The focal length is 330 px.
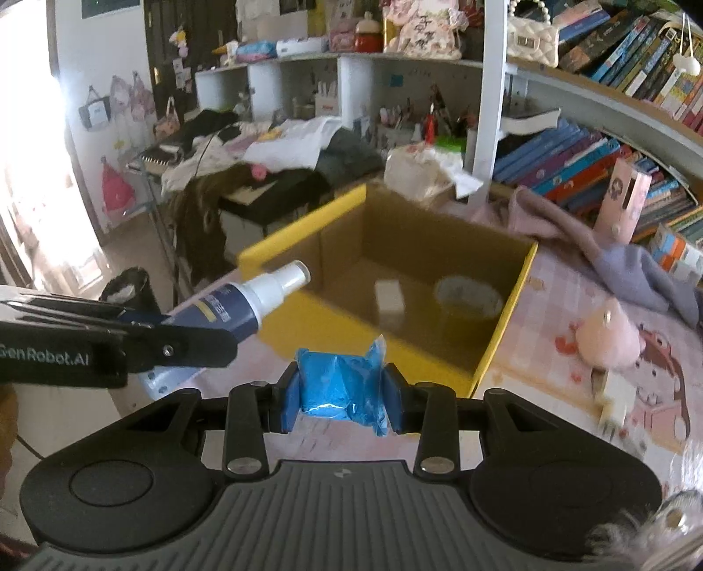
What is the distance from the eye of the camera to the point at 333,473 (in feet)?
0.18

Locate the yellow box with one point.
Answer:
[396, 334]

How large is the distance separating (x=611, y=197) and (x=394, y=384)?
2.036 feet

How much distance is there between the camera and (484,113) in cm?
51.3

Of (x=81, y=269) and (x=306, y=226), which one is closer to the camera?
(x=306, y=226)

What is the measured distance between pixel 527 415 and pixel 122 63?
2.68 m

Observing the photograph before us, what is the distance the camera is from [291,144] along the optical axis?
2.246 feet

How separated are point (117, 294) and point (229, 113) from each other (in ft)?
2.85

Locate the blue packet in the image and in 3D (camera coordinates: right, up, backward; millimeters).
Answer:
[341,384], at (0, -37, -129)

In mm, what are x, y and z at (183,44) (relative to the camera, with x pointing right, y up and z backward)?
(-906, 1436, -1321)

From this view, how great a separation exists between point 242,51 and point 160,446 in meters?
1.21

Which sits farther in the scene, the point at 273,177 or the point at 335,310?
the point at 273,177

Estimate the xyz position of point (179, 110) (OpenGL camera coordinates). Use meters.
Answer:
(-1.061, 1.201, -1.717)

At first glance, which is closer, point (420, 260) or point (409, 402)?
point (409, 402)

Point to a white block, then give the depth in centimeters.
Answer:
(389, 298), 36.7 centimeters

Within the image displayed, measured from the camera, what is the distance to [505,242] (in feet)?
1.10

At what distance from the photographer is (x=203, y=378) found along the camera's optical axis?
1.101ft

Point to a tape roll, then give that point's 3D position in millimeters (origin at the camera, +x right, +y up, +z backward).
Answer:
(468,292), at (158, 1, -384)

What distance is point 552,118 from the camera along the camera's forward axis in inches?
18.29

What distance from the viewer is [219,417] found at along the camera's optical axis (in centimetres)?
8.4

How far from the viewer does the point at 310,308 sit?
0.26 meters

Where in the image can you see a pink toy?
[609, 336]
